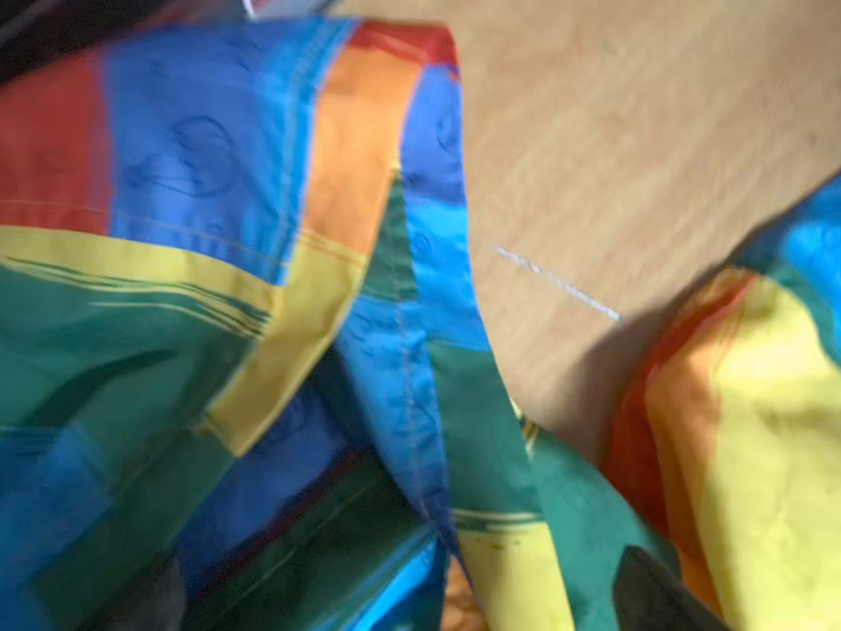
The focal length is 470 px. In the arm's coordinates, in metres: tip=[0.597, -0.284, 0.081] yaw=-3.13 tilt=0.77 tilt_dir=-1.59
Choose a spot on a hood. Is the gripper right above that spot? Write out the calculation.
Hood: at (138, 230)
Where the gripper would land: (378, 526)
Offset right in the picture ≈ -0.063 m
Offset up in the picture ≈ 0.074 m
Picture right, in the arm's axes = (cos(yaw), sin(yaw)) = (cos(-3.13), sin(-3.13)) = (-1.000, -0.012)
Picture up, in the arm's axes = (-sin(yaw), cos(yaw)) = (0.012, -1.000)
Move = offset right × picture right + offset up × picture up = -0.063 × (-1.000, -0.012) + 0.074 × (0.012, -1.000) = (0.064, -0.073) m
New position = tip + move = (0.597, -0.284) + (0.064, -0.073) = (0.661, -0.357) m
Distance to move = √(0.064² + (-0.073)²) = 0.097 m
Lined up (within 0.02 m)? 0.097 ≥ 0.02, so no
